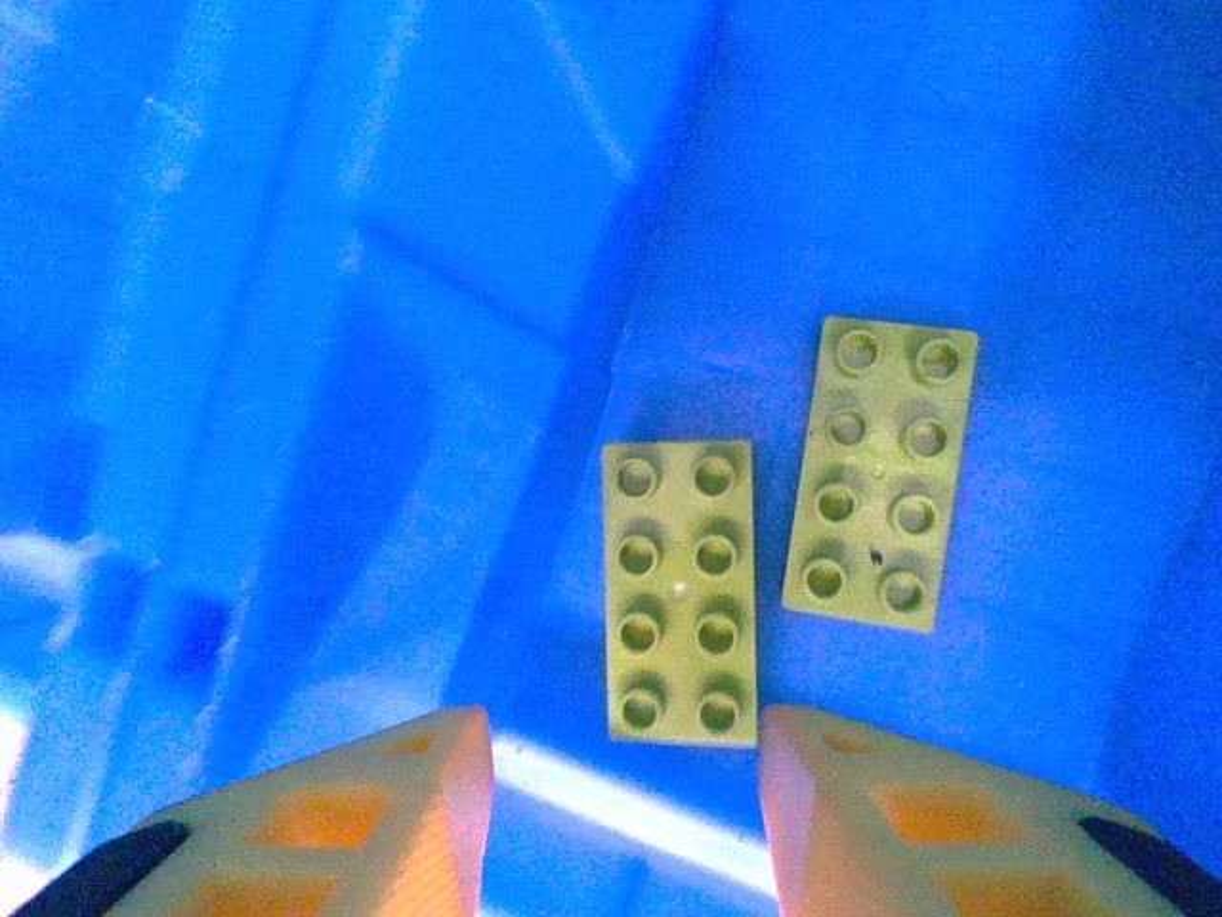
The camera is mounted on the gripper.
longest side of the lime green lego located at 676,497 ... 63 millimetres
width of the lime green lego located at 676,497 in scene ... 31 millimetres
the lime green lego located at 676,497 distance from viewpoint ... 157 millimetres
